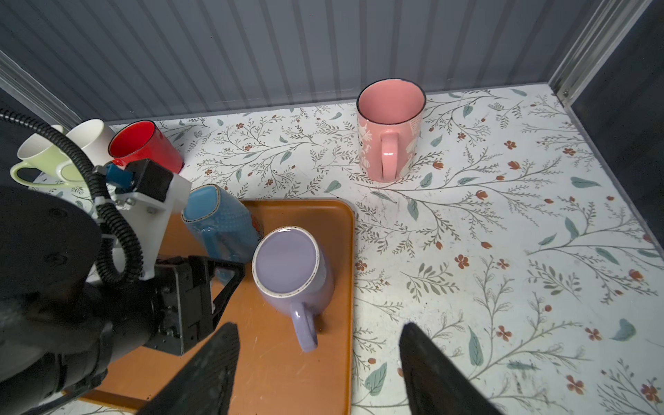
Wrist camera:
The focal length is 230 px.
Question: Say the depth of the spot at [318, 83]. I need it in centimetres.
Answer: 50.9cm.

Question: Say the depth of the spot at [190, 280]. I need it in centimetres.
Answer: 18.6cm.

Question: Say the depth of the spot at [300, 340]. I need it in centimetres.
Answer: 23.2cm.

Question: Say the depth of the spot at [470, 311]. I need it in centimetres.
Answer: 26.9cm.

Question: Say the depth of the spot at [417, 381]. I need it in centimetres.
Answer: 8.2cm.

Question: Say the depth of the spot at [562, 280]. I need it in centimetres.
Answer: 26.8cm.

